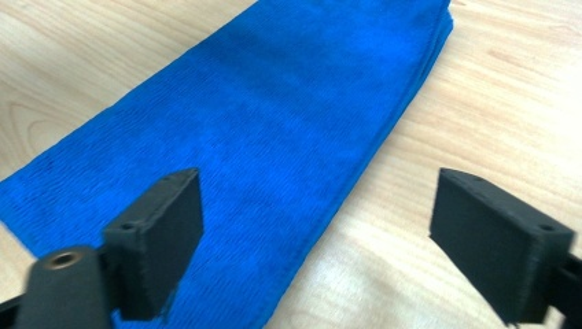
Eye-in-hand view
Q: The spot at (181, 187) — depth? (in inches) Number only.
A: 3.2
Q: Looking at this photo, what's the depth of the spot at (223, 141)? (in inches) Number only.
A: 6.9
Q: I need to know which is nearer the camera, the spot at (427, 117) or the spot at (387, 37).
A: spot at (427, 117)
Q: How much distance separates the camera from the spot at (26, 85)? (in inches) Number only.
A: 8.3
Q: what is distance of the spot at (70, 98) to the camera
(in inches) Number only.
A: 7.9
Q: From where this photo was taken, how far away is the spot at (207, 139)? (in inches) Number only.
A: 6.9
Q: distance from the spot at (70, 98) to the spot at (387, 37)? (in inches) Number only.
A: 8.9
